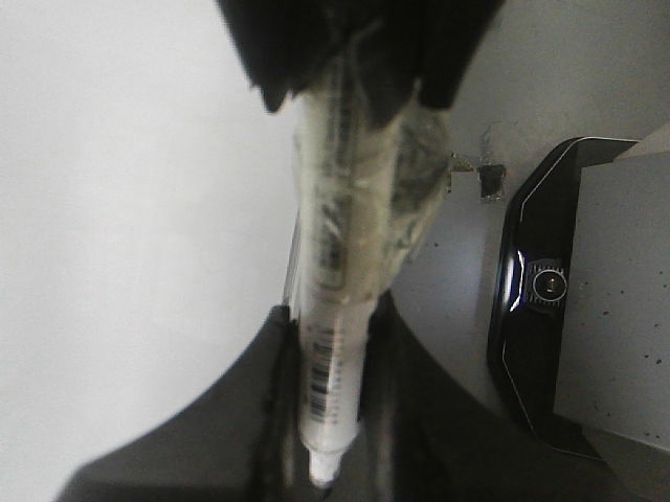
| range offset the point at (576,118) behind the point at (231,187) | 59.9cm |
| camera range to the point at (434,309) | 90.3cm |
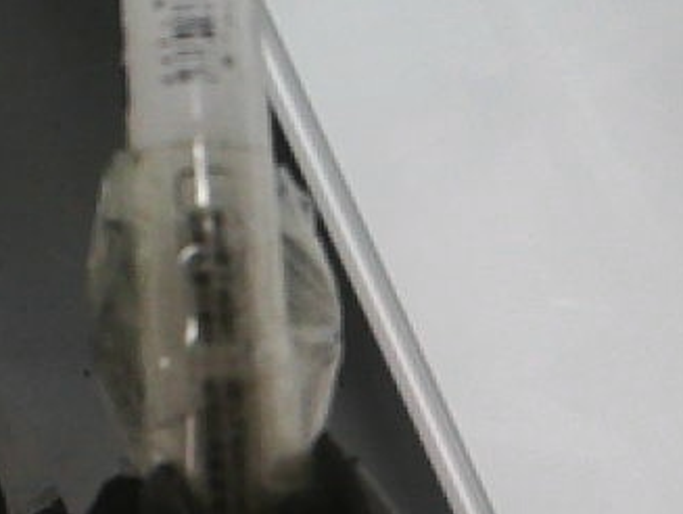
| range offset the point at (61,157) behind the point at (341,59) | 52.8cm |
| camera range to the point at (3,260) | 90.1cm |
